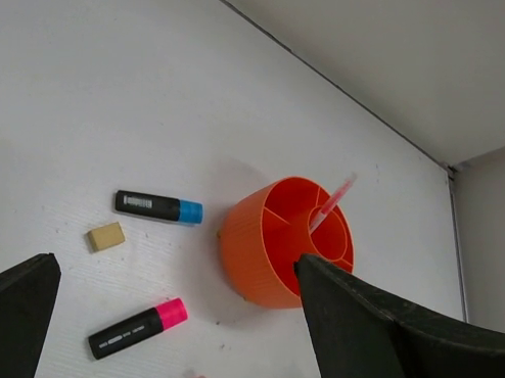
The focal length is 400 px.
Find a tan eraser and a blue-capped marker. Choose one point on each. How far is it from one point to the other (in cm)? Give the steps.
Tan eraser: pixel (104, 237), depth ≈ 40.3 cm
Blue-capped marker: pixel (134, 202), depth ≈ 43.1 cm
Offset across the image ≈ 4.4 cm
Depth offset = 43.1 - 40.3 = 2.8 cm
Total distance = √(offset across the image² + depth offset²) = √(4.4² + 2.8²) = 5.2 cm
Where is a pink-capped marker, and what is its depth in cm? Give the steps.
Pixel: (150, 322)
Opposite edges: (91, 349), (184, 307)
Size in the image = √((184 - 91)² + (349 - 307)²) = 102 px
Physical size ≈ 10.4 cm
Distance from the camera = focal length × physical size / size in the image = 400 × 10.4 / 102 = 40.8 cm
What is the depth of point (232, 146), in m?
0.555
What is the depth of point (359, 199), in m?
0.686
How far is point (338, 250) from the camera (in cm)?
43.5
